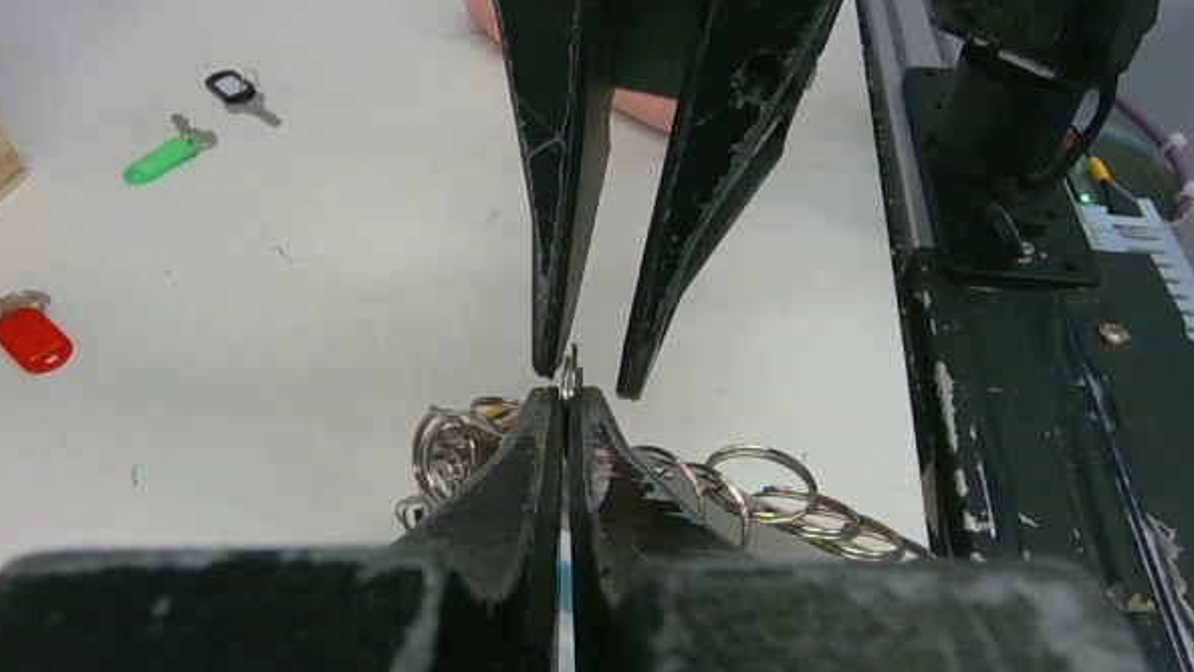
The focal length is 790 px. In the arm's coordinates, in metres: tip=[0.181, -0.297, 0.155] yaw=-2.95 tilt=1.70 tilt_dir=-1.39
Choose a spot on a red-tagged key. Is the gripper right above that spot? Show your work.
Red-tagged key: at (27, 331)
Where the gripper would land: (566, 402)
Gap right in the picture ≈ -0.263 m
Gap up in the picture ≈ 0.161 m
Picture right, in the arm's axes = (cos(yaw), sin(yaw)) = (cos(-2.95), sin(-2.95)) = (-0.982, -0.190)
Picture up, in the arm's axes = (-sin(yaw), cos(yaw)) = (0.190, -0.982)
Move = gap right * picture right + gap up * picture up = -0.263 * (-0.982, -0.190) + 0.161 * (0.190, -0.982) = (0.289, -0.108) m
New position = tip + move = (0.181, -0.297) + (0.289, -0.108) = (0.470, -0.405) m
Distance to move = sqrt(0.289^2 + (-0.108)^2) = 0.309 m
Lined up (within 0.02 m)? 0.309 >= 0.02, so no
